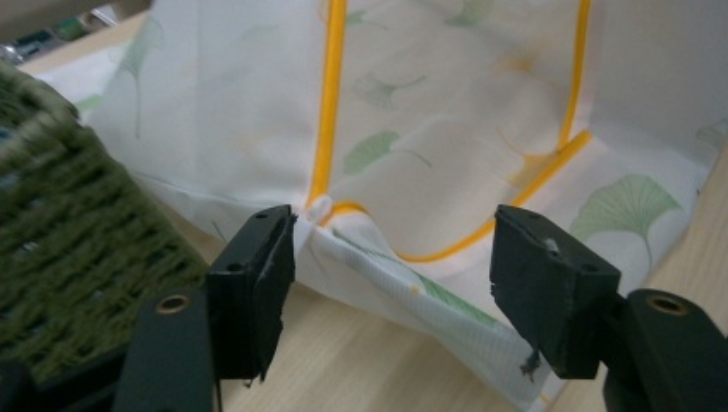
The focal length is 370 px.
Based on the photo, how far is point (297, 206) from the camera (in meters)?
0.13

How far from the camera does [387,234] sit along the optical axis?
0.21 m

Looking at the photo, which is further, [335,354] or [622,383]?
[335,354]

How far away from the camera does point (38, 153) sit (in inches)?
3.87

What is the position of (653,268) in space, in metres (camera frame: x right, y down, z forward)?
(0.151, 0.032, 0.193)

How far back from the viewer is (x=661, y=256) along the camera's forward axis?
0.20m

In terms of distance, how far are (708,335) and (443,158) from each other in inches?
7.76

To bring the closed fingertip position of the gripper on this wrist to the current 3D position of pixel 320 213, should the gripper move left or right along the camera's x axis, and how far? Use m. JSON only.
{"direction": "left", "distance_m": 0.023}

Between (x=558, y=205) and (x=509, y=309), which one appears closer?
(x=509, y=309)

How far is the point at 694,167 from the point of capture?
22.9 cm

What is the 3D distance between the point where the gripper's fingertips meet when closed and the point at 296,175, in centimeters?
4.9

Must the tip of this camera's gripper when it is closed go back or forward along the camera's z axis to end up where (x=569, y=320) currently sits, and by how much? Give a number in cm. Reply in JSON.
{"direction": "back", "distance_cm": 4.3}

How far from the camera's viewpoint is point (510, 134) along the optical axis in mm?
258

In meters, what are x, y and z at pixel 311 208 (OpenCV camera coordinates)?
(-0.017, 0.001, 0.119)

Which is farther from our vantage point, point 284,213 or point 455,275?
point 455,275

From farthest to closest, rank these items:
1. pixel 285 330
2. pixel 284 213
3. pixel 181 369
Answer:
pixel 285 330 > pixel 284 213 > pixel 181 369

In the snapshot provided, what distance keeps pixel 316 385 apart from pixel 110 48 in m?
0.41

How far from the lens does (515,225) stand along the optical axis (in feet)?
0.30

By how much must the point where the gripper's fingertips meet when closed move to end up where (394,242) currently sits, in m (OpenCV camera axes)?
(0.007, 0.013, 0.097)

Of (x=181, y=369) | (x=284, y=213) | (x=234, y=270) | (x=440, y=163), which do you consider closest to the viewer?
(x=181, y=369)

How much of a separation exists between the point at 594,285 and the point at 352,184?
178mm

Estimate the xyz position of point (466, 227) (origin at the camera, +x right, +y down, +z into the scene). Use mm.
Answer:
(59, 12, 215)

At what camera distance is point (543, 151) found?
0.815 feet

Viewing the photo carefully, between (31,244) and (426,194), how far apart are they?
0.601 ft

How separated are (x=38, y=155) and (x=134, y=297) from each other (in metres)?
0.07

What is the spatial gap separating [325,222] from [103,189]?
2.84 inches

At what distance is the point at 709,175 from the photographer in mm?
226
